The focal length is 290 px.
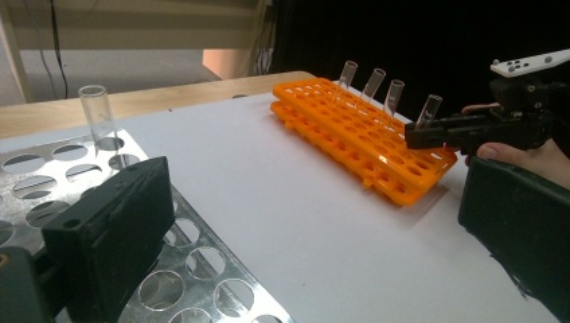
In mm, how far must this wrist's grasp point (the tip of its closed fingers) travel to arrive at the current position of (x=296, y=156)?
264

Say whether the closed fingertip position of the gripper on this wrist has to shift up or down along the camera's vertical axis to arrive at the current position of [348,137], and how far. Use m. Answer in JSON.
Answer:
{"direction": "up", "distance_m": 0.030}

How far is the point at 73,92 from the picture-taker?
1.568 meters

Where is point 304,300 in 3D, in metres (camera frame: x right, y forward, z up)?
(0.015, 0.224, -0.107)

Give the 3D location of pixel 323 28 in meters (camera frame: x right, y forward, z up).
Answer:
(0.182, 1.383, 0.631)

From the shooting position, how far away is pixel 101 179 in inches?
6.87

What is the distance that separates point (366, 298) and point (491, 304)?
122 mm

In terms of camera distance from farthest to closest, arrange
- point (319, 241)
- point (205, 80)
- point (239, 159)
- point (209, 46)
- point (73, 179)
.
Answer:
point (205, 80) → point (209, 46) → point (239, 159) → point (319, 241) → point (73, 179)

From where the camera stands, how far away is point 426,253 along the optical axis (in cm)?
29.3

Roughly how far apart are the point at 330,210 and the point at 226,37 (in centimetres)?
161.1

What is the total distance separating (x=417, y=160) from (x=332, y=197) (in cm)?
10.9

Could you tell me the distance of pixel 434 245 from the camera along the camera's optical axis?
30.5 cm

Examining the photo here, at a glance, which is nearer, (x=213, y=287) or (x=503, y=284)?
(x=213, y=287)

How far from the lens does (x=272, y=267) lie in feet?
0.788

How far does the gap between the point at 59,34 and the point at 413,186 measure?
1.485m

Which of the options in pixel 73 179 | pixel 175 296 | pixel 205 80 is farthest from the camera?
pixel 205 80

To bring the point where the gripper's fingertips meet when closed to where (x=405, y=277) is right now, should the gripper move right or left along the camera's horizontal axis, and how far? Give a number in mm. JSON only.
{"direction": "right", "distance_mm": 99}

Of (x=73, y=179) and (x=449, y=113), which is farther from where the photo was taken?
(x=449, y=113)

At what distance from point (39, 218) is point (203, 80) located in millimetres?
2051

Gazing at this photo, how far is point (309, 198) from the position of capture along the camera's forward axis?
1.048ft

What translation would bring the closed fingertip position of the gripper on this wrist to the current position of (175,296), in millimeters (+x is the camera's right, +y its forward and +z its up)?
(-60, 20, -59)

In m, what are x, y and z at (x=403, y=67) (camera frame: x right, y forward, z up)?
(0.469, 1.146, 0.369)

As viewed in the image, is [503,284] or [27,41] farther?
[27,41]

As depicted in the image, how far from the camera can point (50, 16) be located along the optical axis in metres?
1.136

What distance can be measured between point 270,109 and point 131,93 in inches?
8.44

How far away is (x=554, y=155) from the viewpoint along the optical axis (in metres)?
0.299

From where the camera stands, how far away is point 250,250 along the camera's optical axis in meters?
0.248
